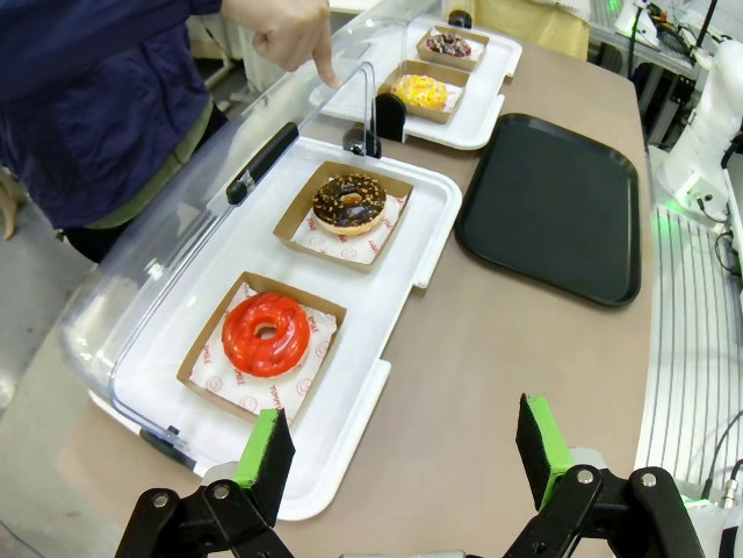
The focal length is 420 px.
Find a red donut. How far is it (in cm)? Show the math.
Pixel: (259, 357)
Opposite edges: (222, 335), (309, 335)
Size in pixels = 309 - 222 = 87 px
Physical size ~ 9.0 cm
Depth = focal length * physical size / size in pixels = 420 * 9.0 / 87 = 43.4 cm
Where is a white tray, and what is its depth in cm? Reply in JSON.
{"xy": [331, 421], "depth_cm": 39.6}
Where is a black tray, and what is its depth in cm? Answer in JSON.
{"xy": [550, 214], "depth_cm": 55.6}
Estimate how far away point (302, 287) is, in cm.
48.2
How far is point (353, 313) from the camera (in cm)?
46.4
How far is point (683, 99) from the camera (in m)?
1.391
